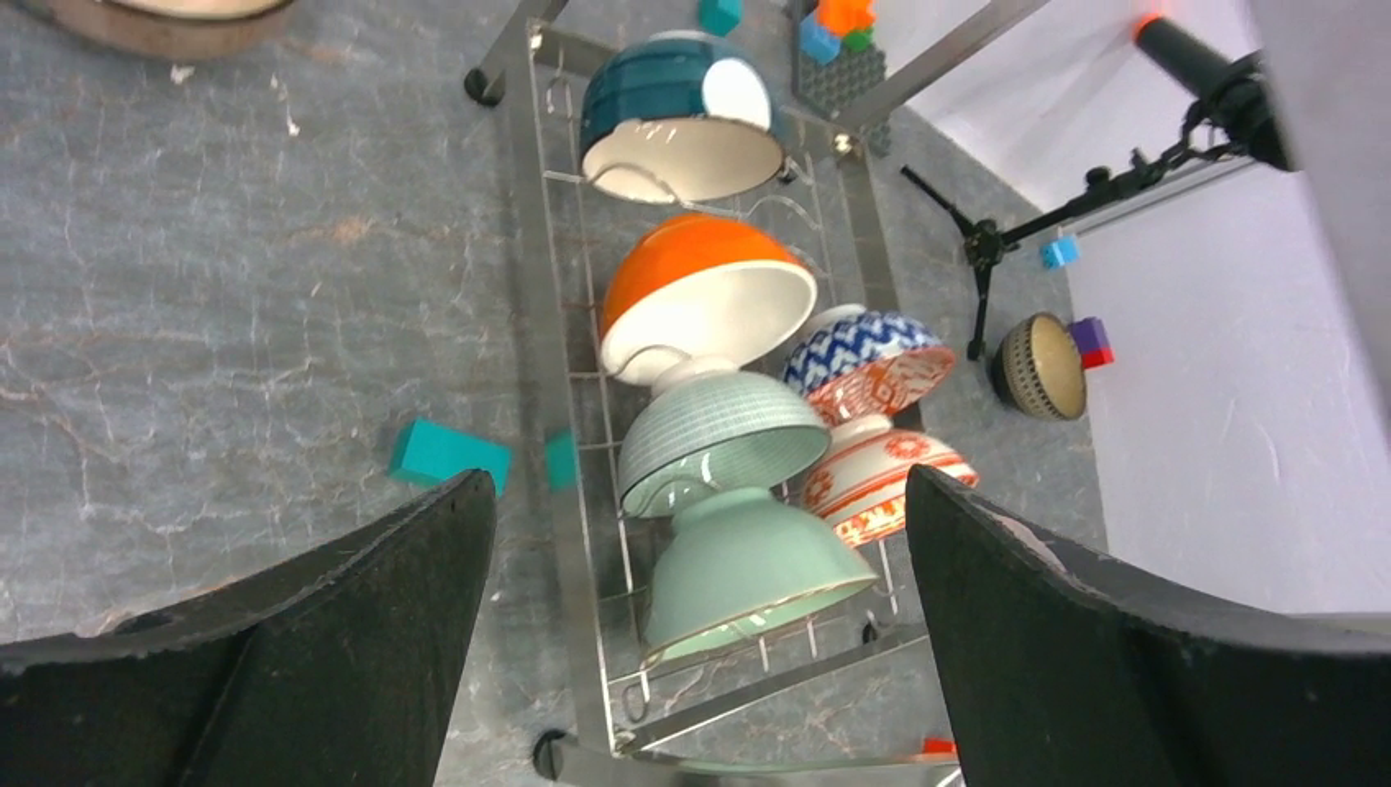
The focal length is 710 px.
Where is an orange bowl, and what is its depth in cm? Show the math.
Pixel: (712, 291)
Edges: (601, 313), (806, 269)
Size in pixels = sqrt((806 - 601)^2 + (313 - 269)^2) = 210 px
Real size: about 10.1 cm
Depth = focal length * real size / size in pixels = 710 * 10.1 / 210 = 34.1 cm
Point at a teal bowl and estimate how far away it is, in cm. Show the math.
Pixel: (678, 122)
Edges: (583, 117), (779, 117)
Size in pixels = 779 - 583 = 196 px
Real size: about 9.8 cm
Depth = focal length * real size / size in pixels = 710 * 9.8 / 196 = 35.5 cm
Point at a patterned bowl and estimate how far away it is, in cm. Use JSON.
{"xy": [866, 361], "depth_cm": 40.6}
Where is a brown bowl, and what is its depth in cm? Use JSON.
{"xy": [205, 33], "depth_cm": 28.2}
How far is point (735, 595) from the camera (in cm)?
29.4
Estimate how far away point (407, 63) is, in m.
0.40
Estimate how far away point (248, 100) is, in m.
0.34
